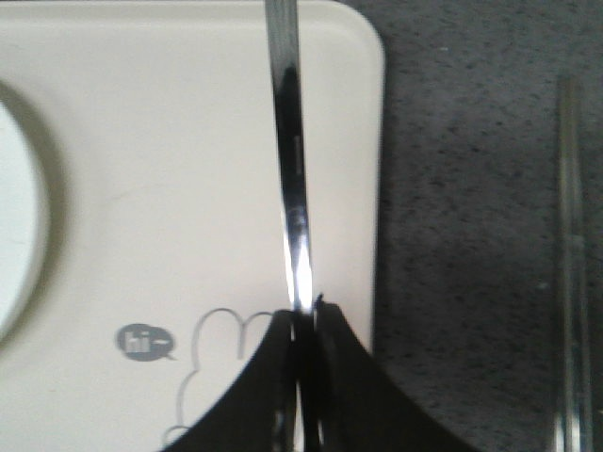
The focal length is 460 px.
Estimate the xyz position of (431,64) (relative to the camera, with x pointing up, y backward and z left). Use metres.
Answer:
(0.076, -0.234, -0.066)

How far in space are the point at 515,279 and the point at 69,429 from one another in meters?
0.228

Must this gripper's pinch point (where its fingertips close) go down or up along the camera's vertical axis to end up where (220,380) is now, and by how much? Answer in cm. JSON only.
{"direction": "down", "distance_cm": 4.8}

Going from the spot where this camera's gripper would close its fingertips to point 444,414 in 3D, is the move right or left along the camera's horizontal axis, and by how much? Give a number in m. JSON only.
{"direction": "right", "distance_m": 0.061}

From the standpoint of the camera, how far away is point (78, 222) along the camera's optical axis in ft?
0.824

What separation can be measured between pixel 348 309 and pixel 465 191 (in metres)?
0.079

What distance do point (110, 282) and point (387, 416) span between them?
0.207 metres

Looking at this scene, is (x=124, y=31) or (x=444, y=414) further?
(x=124, y=31)

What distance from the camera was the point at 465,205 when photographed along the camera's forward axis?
0.220m

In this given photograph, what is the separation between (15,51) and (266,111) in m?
0.157

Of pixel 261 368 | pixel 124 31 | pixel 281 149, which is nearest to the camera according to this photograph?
pixel 261 368

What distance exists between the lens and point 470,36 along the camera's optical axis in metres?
0.233

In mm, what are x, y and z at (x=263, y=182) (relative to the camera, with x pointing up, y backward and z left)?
(17, -237, 18)

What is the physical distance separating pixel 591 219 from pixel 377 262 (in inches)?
3.80

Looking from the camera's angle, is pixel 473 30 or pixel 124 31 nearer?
pixel 473 30

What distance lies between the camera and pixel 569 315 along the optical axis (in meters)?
0.204

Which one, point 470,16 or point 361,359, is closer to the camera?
point 361,359

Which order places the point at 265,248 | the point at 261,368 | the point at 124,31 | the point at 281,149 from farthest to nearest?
1. the point at 124,31
2. the point at 265,248
3. the point at 281,149
4. the point at 261,368

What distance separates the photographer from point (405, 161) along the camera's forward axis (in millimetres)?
228

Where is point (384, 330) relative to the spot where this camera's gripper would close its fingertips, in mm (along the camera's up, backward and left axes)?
(-21, -99, -37)

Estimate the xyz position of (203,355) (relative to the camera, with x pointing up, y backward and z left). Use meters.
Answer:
(-0.069, -0.229, 0.047)

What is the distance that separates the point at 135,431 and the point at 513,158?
0.736 ft

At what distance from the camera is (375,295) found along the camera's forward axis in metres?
0.220

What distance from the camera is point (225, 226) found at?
9.34 inches

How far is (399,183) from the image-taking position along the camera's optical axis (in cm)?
22.7

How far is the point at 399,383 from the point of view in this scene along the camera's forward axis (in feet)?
0.691

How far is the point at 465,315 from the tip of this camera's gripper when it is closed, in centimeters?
12.0
